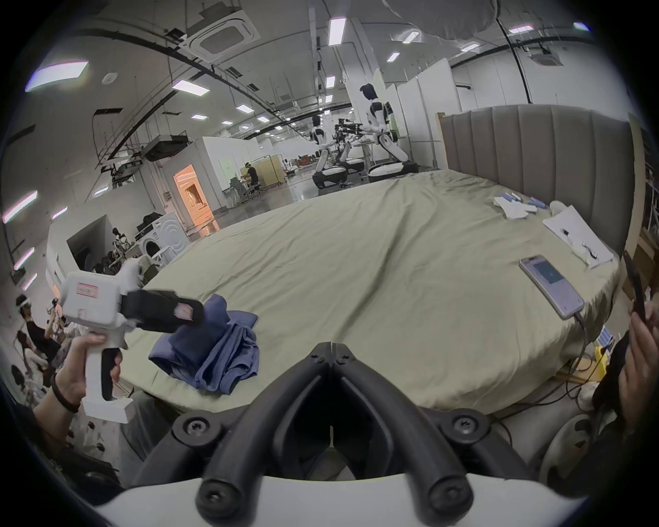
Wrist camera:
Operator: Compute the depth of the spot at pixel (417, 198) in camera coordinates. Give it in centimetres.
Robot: 65.2 cm
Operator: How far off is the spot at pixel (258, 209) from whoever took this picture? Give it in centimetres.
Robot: 476.4 cm
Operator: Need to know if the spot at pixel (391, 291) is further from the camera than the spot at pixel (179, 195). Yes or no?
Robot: no
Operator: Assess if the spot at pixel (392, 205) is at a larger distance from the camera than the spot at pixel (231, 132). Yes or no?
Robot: no
